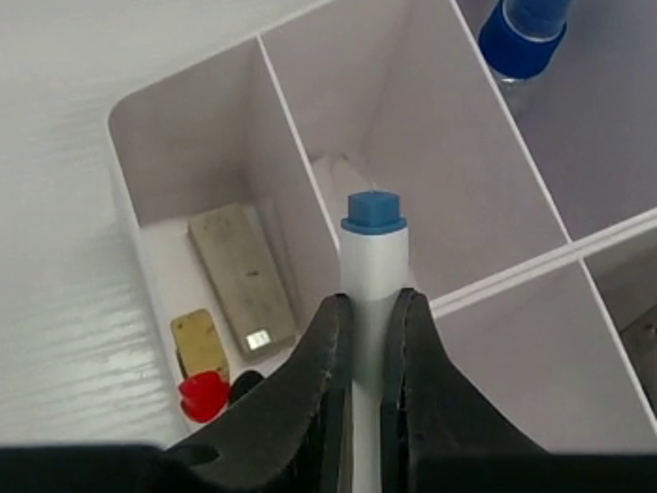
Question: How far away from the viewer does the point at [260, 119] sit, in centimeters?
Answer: It's roughly 23.5 centimeters from the lens.

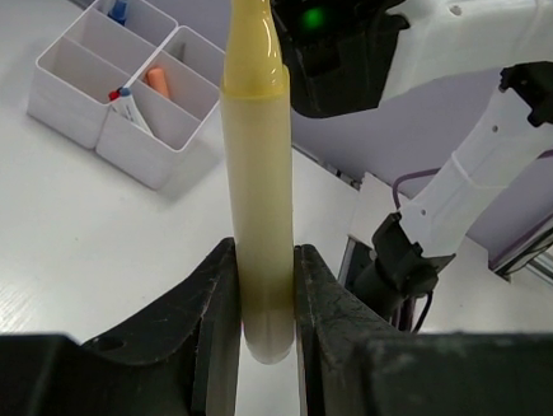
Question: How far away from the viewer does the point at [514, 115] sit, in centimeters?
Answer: It's roughly 42.3 centimeters from the lens.

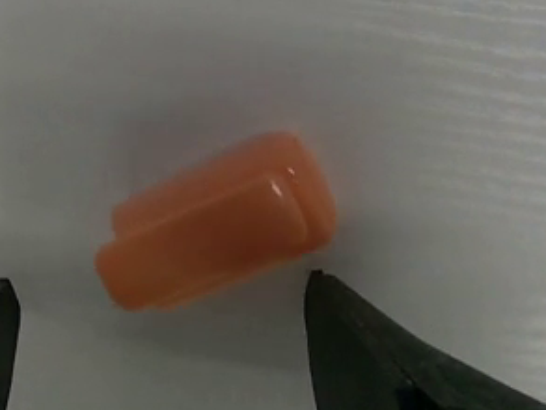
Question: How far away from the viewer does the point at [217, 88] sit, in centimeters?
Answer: It's roughly 14.2 centimeters from the lens.

